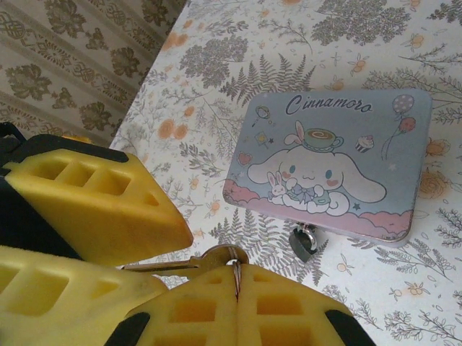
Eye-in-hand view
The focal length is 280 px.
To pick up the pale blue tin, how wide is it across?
17.5 centimeters

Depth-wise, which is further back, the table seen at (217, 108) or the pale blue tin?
The table

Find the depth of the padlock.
28.8 centimeters

